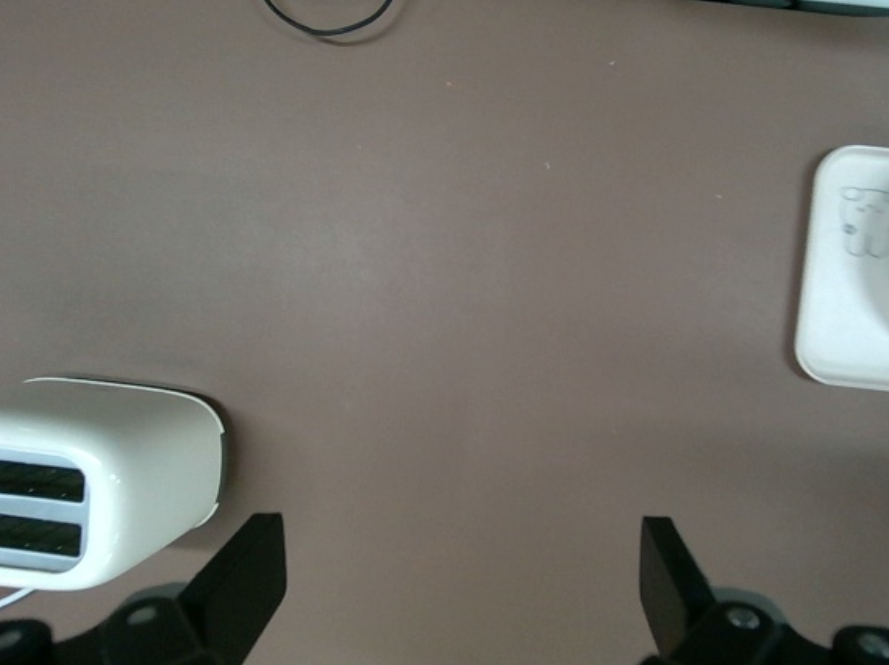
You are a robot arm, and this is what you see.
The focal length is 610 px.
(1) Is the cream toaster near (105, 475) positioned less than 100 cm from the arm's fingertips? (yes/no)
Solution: Yes
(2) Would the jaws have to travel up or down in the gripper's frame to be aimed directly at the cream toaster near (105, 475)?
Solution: Down
